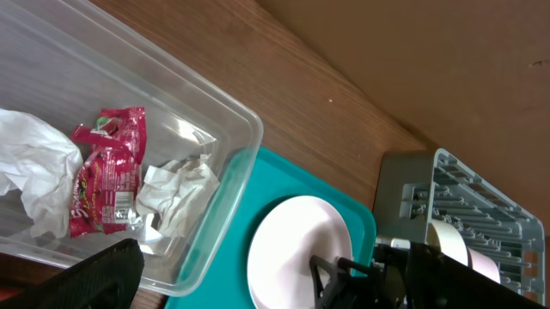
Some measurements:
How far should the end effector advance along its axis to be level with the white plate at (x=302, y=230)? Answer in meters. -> Approximately 0.258 meters
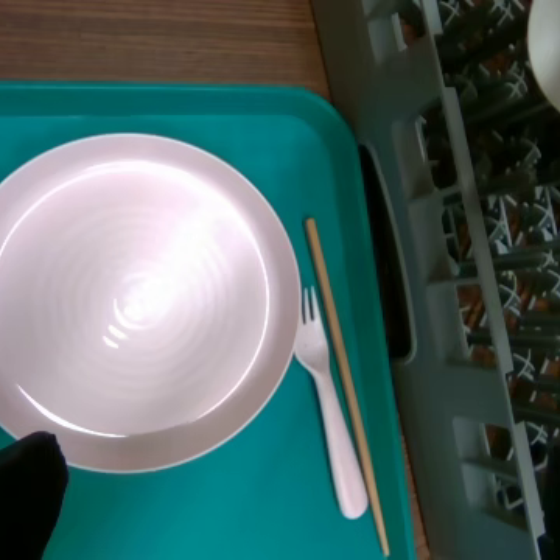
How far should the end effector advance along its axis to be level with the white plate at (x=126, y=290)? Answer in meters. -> Approximately 0.187 meters
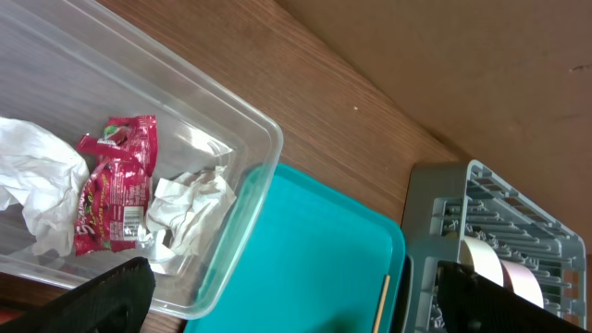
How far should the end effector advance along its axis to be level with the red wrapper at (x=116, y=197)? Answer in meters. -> Approximately 0.173 meters
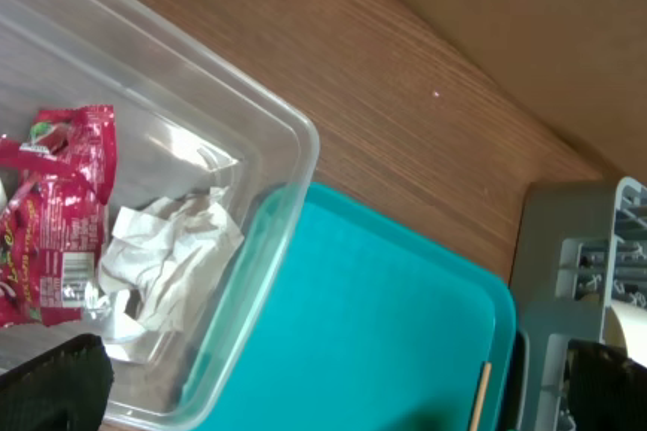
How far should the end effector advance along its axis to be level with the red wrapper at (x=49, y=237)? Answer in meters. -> Approximately 0.173 meters
